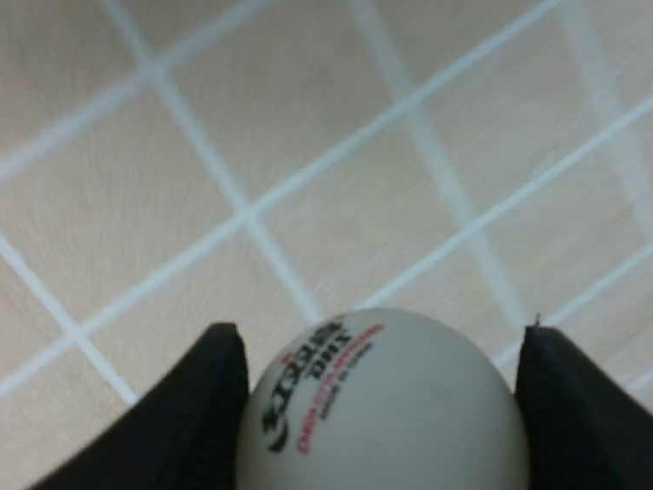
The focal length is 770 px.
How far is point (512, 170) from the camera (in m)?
0.212
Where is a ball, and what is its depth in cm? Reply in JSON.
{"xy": [382, 411], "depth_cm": 8.8}
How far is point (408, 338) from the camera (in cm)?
9.7
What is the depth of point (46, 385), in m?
0.187
